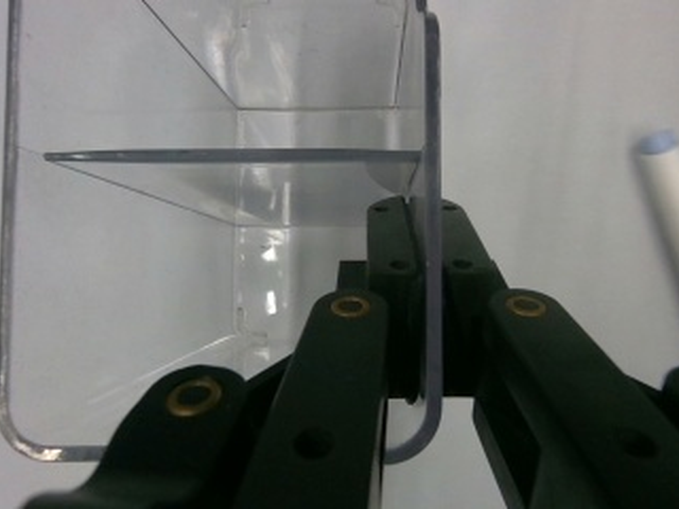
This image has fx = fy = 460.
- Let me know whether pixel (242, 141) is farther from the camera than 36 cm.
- no
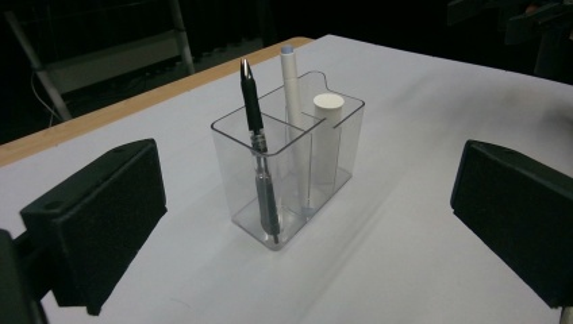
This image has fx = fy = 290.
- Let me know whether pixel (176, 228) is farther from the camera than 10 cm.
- yes
